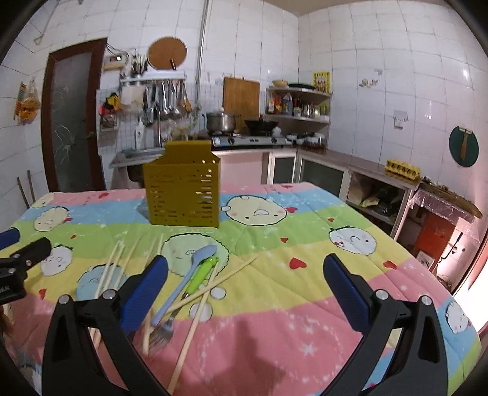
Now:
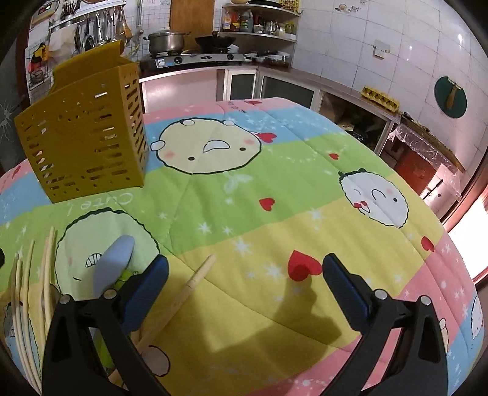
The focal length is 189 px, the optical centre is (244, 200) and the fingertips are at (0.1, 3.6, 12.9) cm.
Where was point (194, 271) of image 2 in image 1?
[244, 261]
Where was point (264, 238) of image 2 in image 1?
[280, 252]
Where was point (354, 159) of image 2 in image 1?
[344, 220]
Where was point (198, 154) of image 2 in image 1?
[250, 216]
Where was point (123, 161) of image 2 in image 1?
[211, 211]
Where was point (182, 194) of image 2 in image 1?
[242, 233]
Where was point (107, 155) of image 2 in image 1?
[202, 206]
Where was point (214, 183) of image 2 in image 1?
[258, 230]
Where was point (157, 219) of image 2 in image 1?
[229, 241]
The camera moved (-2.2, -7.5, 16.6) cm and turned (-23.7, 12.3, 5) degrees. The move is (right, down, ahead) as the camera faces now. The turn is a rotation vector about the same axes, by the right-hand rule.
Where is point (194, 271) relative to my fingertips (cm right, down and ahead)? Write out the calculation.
Match in image 1: (244, 261)
Lens distortion: small
Without the rotation = (244, 261) rotated by (23.7, -12.3, -5) degrees = (205, 183)
Disparity in y = 183 - 271 = -88 px
Pixels from centre = 183 - 200 = -17 px
Depth = (focal length * move down - pixels from centre * move ahead) / disparity = (189 * (-7.5) - (-17) * 16.6) / (-88) = (-1417.5 - (-282.2)) / (-88) = -1135.3 / (-88) = 12.9 cm
Right of the camera ≈ -3.7 cm
Down from the camera ≈ 5.3 cm
From the fingertips = (right, down, depth) - fingertips = (-3.7, 5.3, 12.9) - (0.1, 3.6, 12.9) = (-3.8, 1.7, 0.0) cm
Would the fingertips close on that exact spot? maybe
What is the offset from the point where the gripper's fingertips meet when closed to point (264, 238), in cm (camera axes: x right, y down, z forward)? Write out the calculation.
Match in image 1: (280, 252)
Lens distortion: small
Without the rotation = (280, 252) rotated by (23.7, -12.3, -5) degrees = (239, 171)
Disparity in y = 171 - 238 = -67 px
Pixels from centre = 171 - 200 = -29 px
Depth = (focal length * move down - pixels from centre * move ahead) / disparity = (189 * (-7.5) - (-29) * 16.6) / (-67) = (-1417.5 - (-481.4)) / (-67) = -936.1 / (-67) = 14.0 cm
Right of the camera = (x - centre x) * depth / focal length = (264 - 244) * 14.0 / 189 = 1.5 cm
Down from the camera = (y - centre y) * depth / focal length = (238 - 200) * 14.0 / 189 = 2.8 cm
From the fingertips = (right, down, depth) - fingertips = (1.5, 2.8, 14.0) - (0.1, 3.6, 12.9) = (1.4, -0.8, 1.1) cm
Would the fingertips close on that exact spot? maybe
